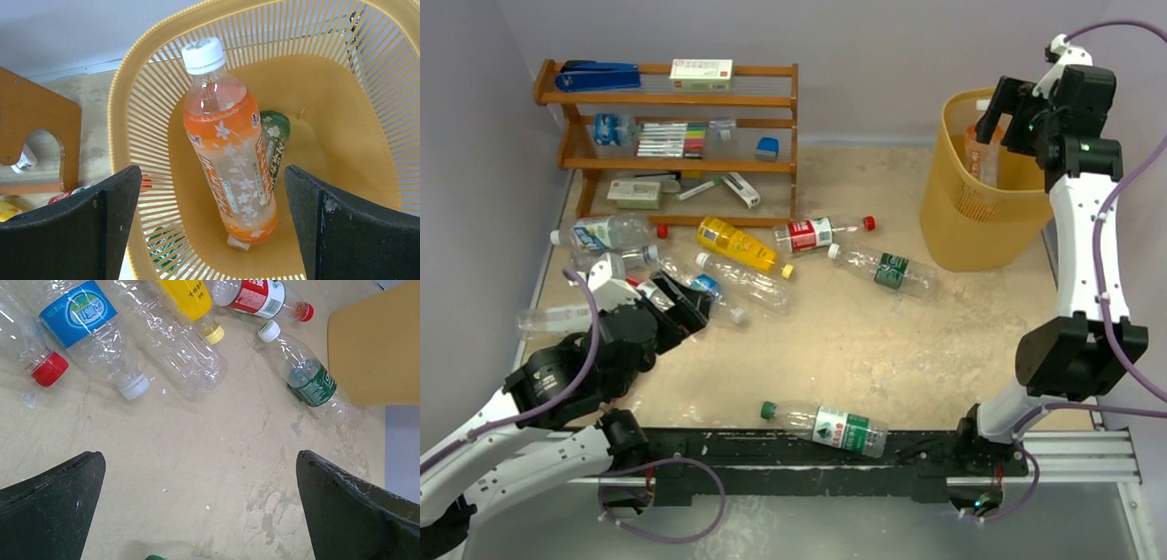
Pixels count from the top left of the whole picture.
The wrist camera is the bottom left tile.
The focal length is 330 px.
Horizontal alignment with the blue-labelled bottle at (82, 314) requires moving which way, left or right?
Left!
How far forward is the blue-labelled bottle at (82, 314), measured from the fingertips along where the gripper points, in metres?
Around 0.178 m to go.
